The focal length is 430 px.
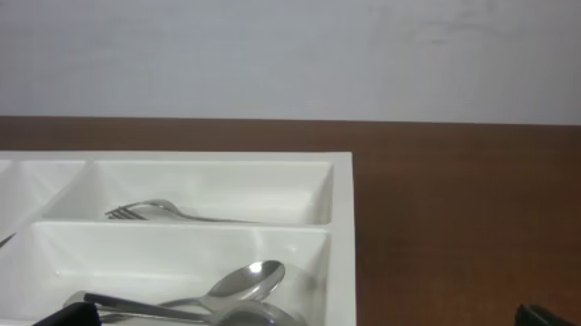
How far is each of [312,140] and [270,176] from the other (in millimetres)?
162

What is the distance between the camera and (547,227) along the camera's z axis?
0.387m

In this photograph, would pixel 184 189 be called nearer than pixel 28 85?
Yes

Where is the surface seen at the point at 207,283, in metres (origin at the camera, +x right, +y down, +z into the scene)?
(-0.066, 0.097, 0.346)

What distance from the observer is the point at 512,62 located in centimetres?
55.1

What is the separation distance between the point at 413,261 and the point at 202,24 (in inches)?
16.56

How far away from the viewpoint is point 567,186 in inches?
17.57

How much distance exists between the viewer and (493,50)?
547mm

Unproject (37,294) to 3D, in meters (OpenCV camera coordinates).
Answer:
(-0.199, 0.104, 0.339)

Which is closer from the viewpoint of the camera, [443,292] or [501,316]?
[501,316]

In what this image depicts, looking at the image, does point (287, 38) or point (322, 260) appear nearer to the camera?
point (322, 260)

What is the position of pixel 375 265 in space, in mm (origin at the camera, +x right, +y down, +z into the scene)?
(71, 86, 353)

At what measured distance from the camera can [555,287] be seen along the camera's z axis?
0.323 metres

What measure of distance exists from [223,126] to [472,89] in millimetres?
348

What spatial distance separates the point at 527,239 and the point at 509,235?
15 millimetres

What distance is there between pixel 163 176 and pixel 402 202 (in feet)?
0.797

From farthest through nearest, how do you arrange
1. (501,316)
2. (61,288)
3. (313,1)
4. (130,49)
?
(130,49)
(313,1)
(61,288)
(501,316)

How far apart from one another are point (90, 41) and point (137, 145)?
17.8 centimetres

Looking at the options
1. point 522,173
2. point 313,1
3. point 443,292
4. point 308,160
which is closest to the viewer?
point 443,292

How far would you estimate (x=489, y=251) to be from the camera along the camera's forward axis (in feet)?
1.186

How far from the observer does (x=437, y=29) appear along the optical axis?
1.790 feet

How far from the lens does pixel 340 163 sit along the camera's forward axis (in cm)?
40.4

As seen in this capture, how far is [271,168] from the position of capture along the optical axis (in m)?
0.417
